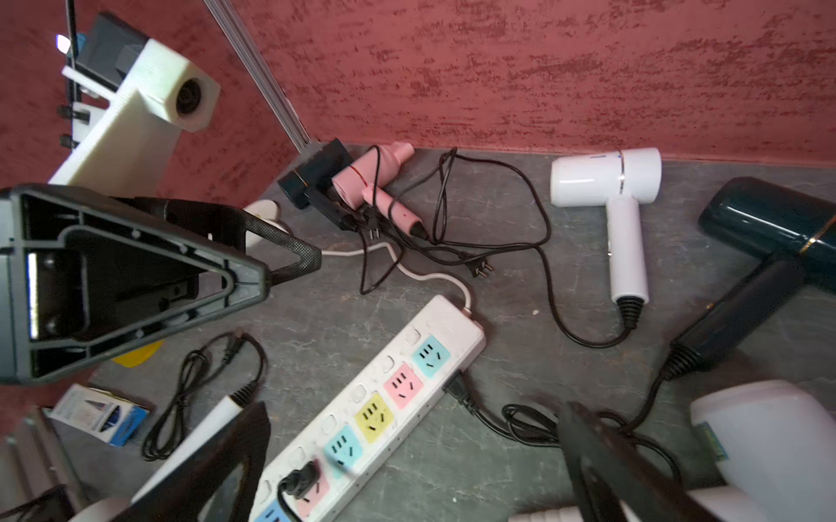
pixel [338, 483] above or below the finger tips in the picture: Below
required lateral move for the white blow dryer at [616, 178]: Right
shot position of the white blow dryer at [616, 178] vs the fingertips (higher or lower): Higher
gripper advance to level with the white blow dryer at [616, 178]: 12.0 inches
